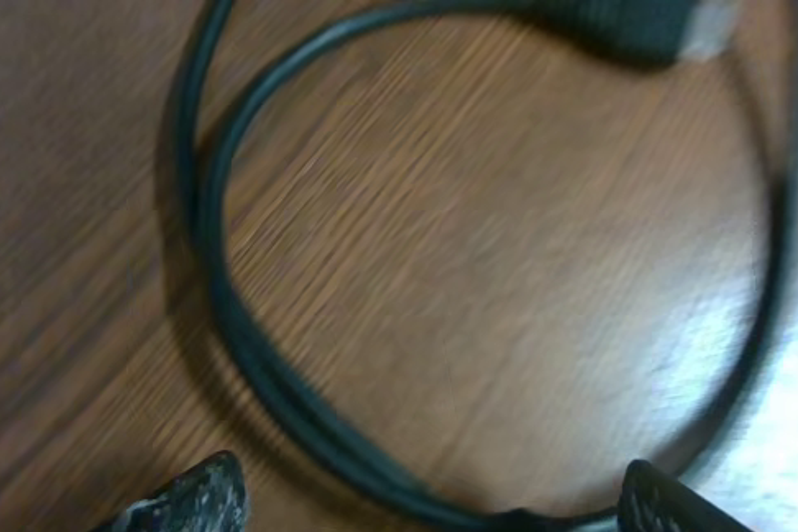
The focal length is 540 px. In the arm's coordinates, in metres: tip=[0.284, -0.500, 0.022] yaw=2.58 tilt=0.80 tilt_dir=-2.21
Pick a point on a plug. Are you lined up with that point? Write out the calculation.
Plug: pixel (647, 33)
Going straight down, the gripper lands at: (430, 485)
Error right in the image ≈ 0.063 m
Error up in the image ≈ 0.126 m
Image right, in the arm's axes = (cos(yaw), sin(yaw)) = (cos(2.58), sin(2.58)) = (-0.846, 0.533)
Image up, in the arm's axes = (-sin(yaw), cos(yaw)) = (-0.533, -0.846)
Move = error right · image right + error up · image up = 0.063 · (-0.846, 0.533) + 0.126 · (-0.533, -0.846) = (-0.120, -0.073) m
New position = tip + move = (0.284, -0.500) + (-0.120, -0.073) = (0.164, -0.573) m
Distance to move = √((-0.120)² + (-0.073)²) = 0.140 m
Lined up (within 0.02 m)? 0.140 ≥ 0.02, so no
